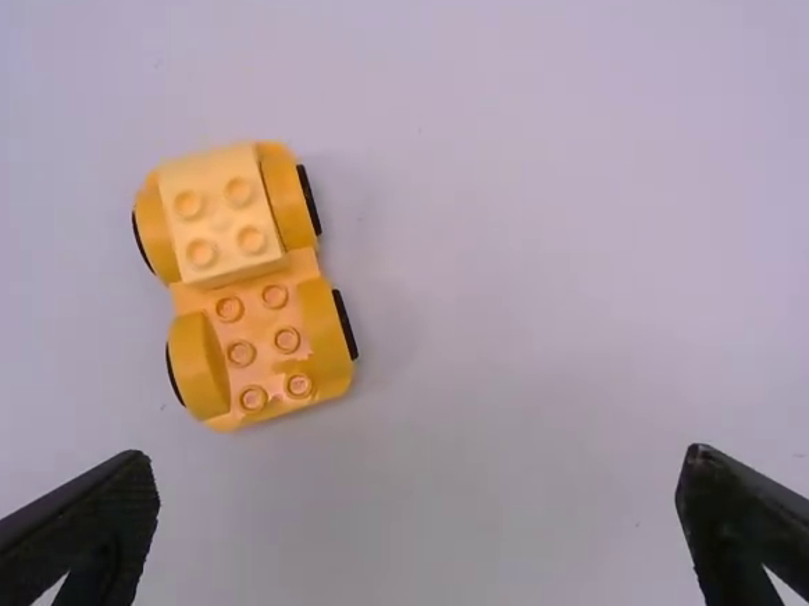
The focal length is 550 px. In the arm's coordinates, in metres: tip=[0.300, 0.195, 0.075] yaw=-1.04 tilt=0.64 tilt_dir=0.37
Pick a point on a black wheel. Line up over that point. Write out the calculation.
Black wheel: pixel (337, 296)
Going straight down, the gripper lands at: (381, 423)
Offset right in the image ~ -0.016 m
Offset up in the image ~ 0.045 m
Image right, in the arm's axes = (cos(yaw), sin(yaw)) = (cos(-1.04), sin(-1.04)) = (0.506, -0.862)
Image up, in the arm's axes = (-sin(yaw), cos(yaw)) = (0.862, 0.506)
Move = offset right * image right + offset up * image up = -0.016 * (0.506, -0.862) + 0.045 * (0.862, 0.506) = (0.031, 0.037) m
Target = tip + move = (0.300, 0.195) + (0.031, 0.037) = (0.331, 0.232) m
Length of the move = sqrt(0.031**2 + 0.037**2) = 0.048 m
Lined up before the move (within 0.02 m)? 0.048 >= 0.02, so no
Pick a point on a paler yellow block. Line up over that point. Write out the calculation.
Paler yellow block: pixel (260, 345)
Going straight down, the gripper lands at: (381, 423)
Offset right in the image ~ -0.042 m
Offset up in the image ~ 0.028 m
Image right, in the arm's axes = (cos(yaw), sin(yaw)) = (cos(-1.04), sin(-1.04)) = (0.506, -0.862)
Image up, in the arm's axes = (-sin(yaw), cos(yaw)) = (0.862, 0.506)
Move = offset right * image right + offset up * image up = -0.042 * (0.506, -0.862) + 0.028 * (0.862, 0.506) = (0.003, 0.050) m
Target = tip + move = (0.300, 0.195) + (0.003, 0.050) = (0.303, 0.245) m
Length of the move = sqrt(0.003**2 + 0.050**2) = 0.050 m
Lined up before the move (within 0.02 m)? 0.050 >= 0.02, so no
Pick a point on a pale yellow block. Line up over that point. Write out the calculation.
Pale yellow block: pixel (217, 209)
Going straight down, the gripper lands at: (381, 423)
Offset right in the image ~ -0.054 m
Offset up in the image ~ 0.071 m
Image right, in the arm's axes = (cos(yaw), sin(yaw)) = (cos(-1.04), sin(-1.04)) = (0.506, -0.862)
Image up, in the arm's axes = (-sin(yaw), cos(yaw)) = (0.862, 0.506)
Move = offset right * image right + offset up * image up = -0.054 * (0.506, -0.862) + 0.071 * (0.862, 0.506) = (0.034, 0.082) m
Target = tip + move = (0.300, 0.195) + (0.034, 0.082) = (0.334, 0.277) m
Length of the move = sqrt(0.034**2 + 0.082**2) = 0.089 m
Lined up before the move (within 0.02 m)? 0.089 >= 0.02, so no
